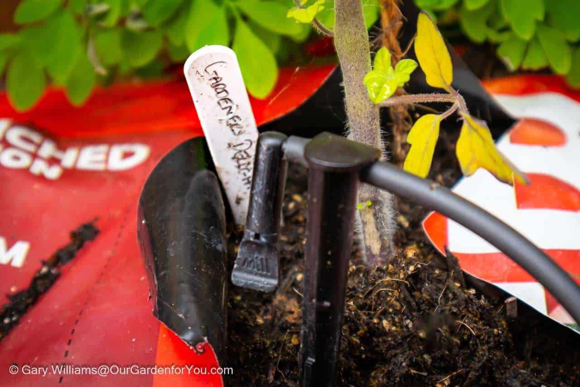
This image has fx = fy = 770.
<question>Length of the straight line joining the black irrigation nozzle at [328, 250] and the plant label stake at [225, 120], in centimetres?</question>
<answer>They're about 9.0 centimetres apart.</answer>
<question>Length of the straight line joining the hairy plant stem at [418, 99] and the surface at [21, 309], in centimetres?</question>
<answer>They're about 20.3 centimetres apart.</answer>
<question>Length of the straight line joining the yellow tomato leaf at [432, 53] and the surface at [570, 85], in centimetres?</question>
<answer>They're about 18.7 centimetres apart.</answer>
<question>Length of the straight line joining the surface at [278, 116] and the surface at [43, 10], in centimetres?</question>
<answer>They're about 13.3 centimetres apart.</answer>
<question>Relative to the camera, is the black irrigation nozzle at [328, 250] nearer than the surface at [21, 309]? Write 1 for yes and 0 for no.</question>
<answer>1</answer>
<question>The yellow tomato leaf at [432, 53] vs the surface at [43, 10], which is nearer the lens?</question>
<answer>It looks like the yellow tomato leaf at [432, 53] is nearer.</answer>
